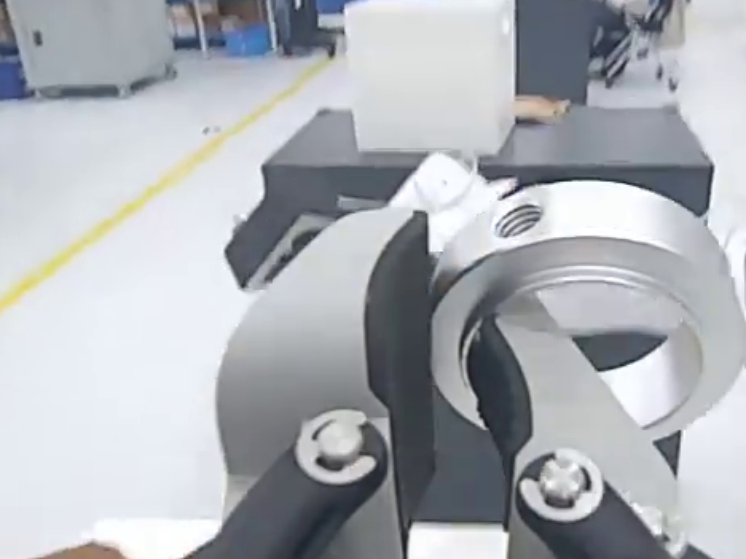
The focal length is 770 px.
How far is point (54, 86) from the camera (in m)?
5.928
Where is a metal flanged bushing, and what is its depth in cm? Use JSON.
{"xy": [614, 261], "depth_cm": 11.7}
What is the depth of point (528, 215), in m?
0.123
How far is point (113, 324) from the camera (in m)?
2.683
